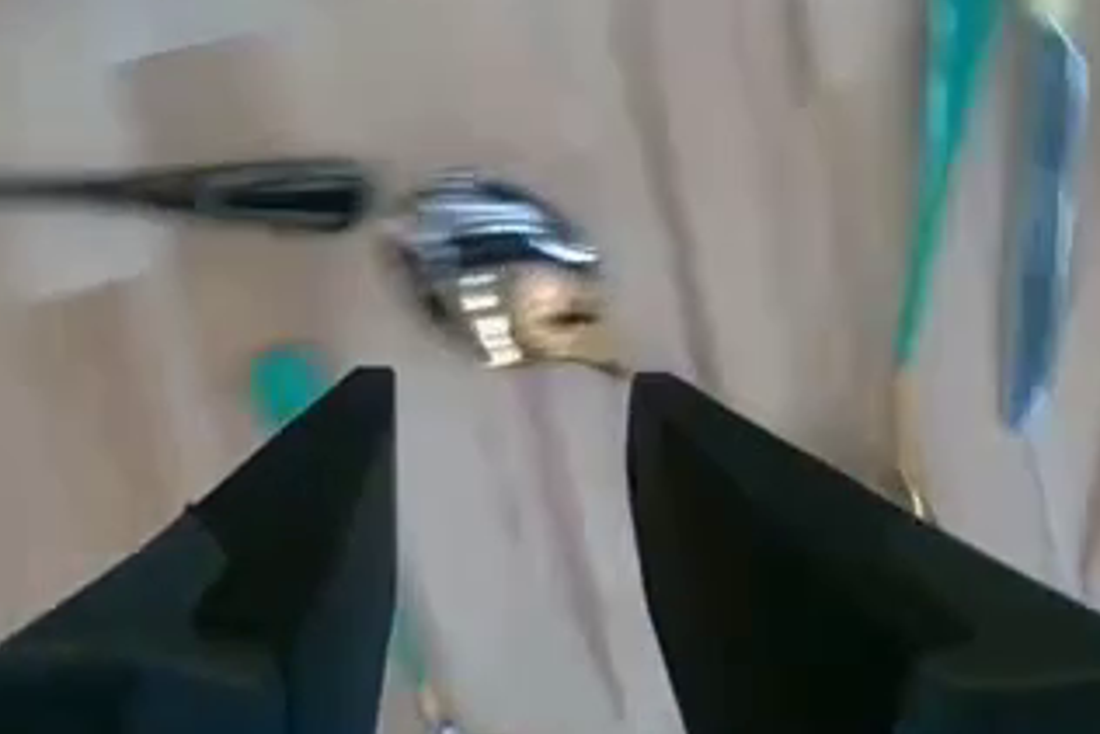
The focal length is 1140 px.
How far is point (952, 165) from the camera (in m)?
0.290
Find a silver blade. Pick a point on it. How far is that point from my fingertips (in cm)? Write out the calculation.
Where the fingertips would meet: at (524, 422), depth ≈ 10.9 cm
Silver blade: at (1056, 95), depth ≈ 28.4 cm
Ahead = object depth - fingertip depth = 28.4 - 10.9 = 17.5 cm
Right of the fingertips ≈ 15.2 cm
Down from the fingertips ≈ -5.2 cm
Distance = sqrt(ahead^2 + right^2 + down^2) = sqrt(17.5^2 + 15.2^2 + (-5.2)^2) = 23.8 cm
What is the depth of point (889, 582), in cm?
6.6
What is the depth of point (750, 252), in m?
0.287
